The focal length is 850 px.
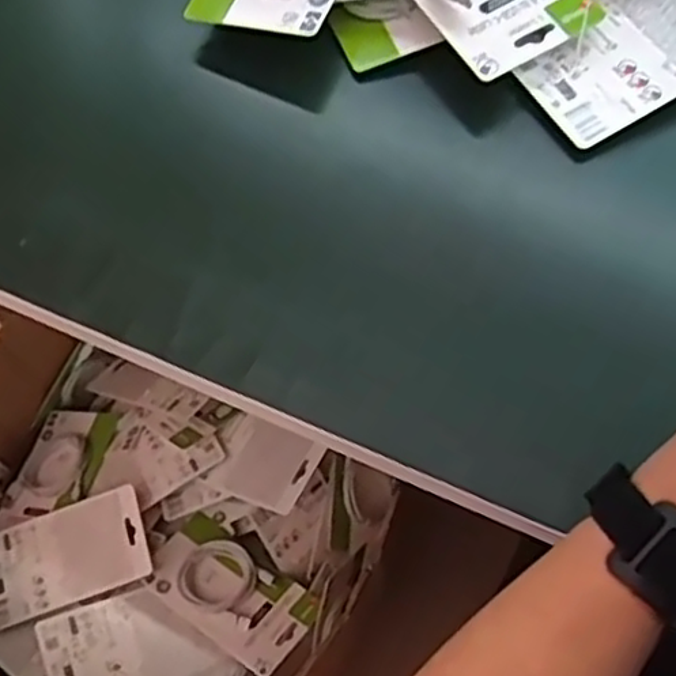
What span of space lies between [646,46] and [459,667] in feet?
1.33

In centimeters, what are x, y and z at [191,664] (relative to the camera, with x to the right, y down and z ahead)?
(-14.6, 32.6, 83.1)

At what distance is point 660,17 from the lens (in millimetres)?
548

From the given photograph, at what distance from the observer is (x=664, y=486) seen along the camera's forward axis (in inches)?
12.61

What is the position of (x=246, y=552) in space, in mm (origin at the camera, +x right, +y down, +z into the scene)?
(-96, 228, 887)

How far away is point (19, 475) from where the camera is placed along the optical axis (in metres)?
0.96

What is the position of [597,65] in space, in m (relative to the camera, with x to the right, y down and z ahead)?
(0.163, -0.170, 0.541)

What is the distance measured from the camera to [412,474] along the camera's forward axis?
17.91 inches

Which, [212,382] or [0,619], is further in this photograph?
[0,619]

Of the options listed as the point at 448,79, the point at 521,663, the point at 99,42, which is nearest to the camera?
the point at 521,663

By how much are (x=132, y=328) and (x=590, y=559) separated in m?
0.28

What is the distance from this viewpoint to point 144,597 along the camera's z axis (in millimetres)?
855

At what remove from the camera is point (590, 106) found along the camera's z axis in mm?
529

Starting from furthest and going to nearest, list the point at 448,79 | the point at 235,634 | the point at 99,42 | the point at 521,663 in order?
the point at 99,42
the point at 235,634
the point at 448,79
the point at 521,663

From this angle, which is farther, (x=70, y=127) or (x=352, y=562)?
(x=70, y=127)

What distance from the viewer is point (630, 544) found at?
1.042 ft

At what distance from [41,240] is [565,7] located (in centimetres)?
35.3

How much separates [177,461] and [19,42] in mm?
479

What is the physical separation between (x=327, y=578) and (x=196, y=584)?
13.8 cm

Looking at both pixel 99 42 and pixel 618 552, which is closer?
pixel 618 552

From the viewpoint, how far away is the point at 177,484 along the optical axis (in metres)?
0.91

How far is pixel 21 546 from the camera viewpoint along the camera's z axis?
0.89 meters

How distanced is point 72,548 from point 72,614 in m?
0.07
